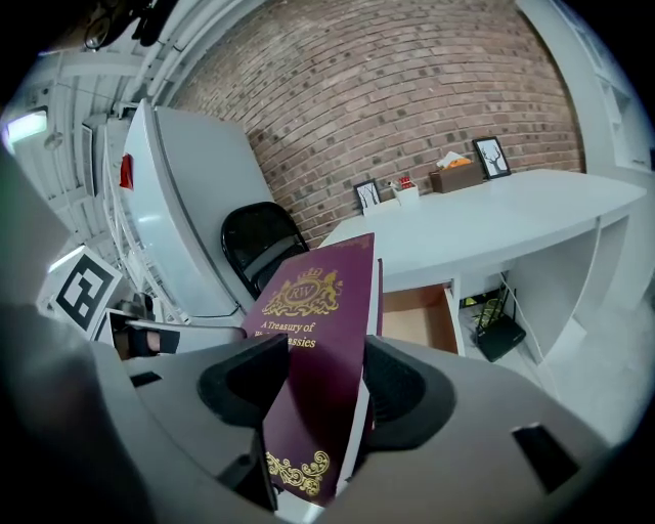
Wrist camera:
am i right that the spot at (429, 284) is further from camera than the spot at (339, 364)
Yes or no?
Yes
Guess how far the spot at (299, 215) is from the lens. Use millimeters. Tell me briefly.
I'd estimate 860 mm.
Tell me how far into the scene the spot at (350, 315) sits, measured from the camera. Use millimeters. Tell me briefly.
100 mm or so.
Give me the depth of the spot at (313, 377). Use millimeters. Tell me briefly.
Maybe 85 mm.
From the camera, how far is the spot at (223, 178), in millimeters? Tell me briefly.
Around 500 mm.
